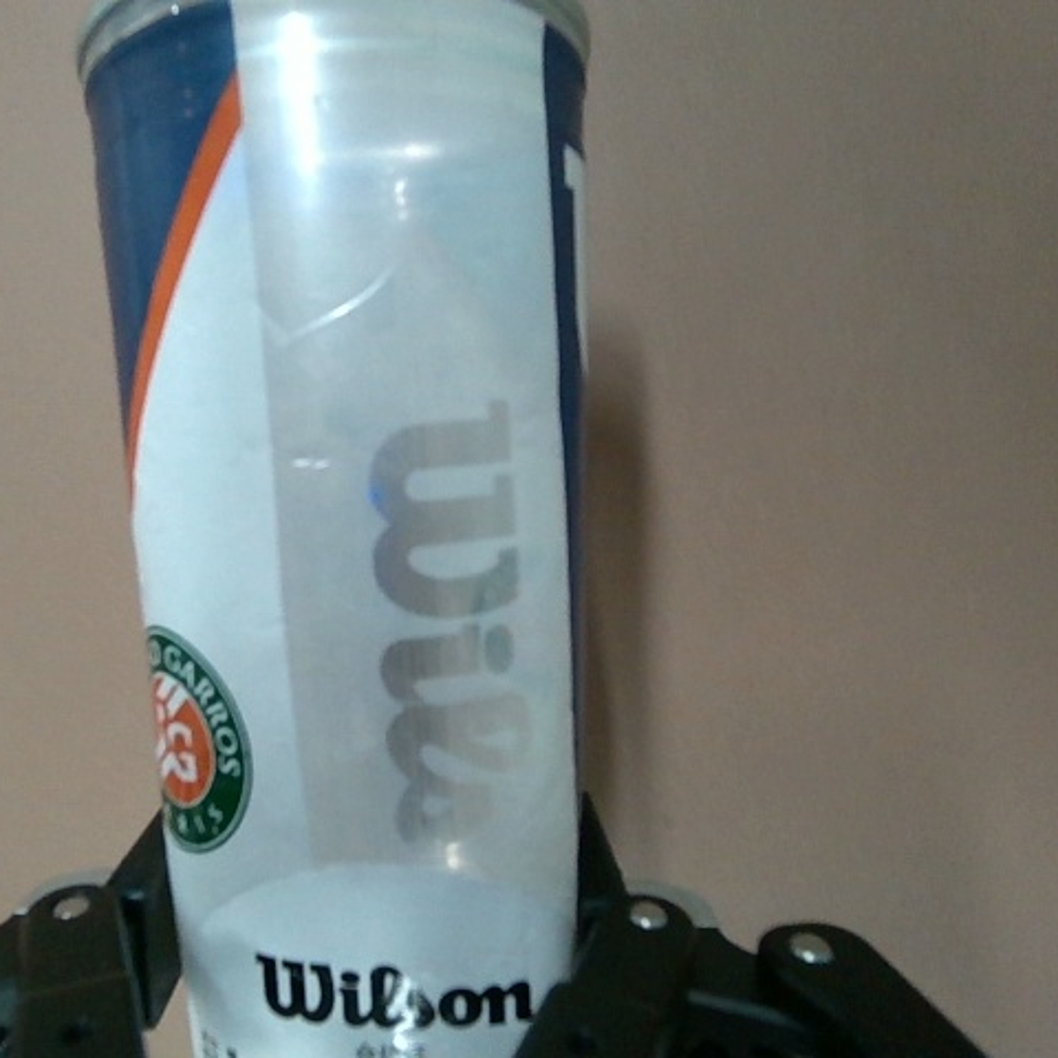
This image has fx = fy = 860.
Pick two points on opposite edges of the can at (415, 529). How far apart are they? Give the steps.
Actual size ≈ 6.1 cm
Opposite edges: (133, 529), (574, 529)
Apparent size = 574 - 133 = 441 px
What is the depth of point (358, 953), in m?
0.110
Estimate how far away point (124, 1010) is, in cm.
8.7
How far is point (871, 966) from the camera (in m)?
0.101
